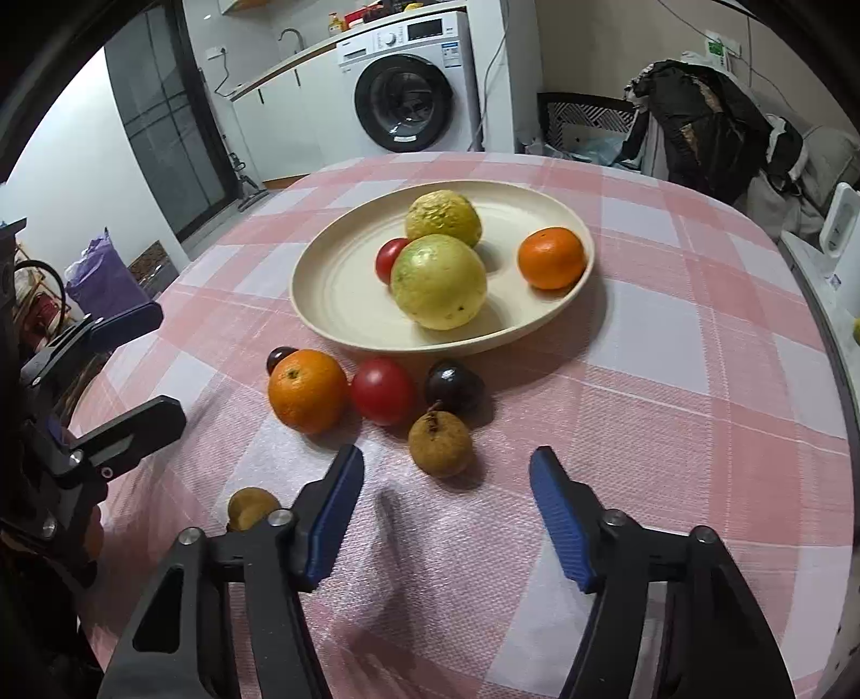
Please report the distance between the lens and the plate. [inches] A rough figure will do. 8
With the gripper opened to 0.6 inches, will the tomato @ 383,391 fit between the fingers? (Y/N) N
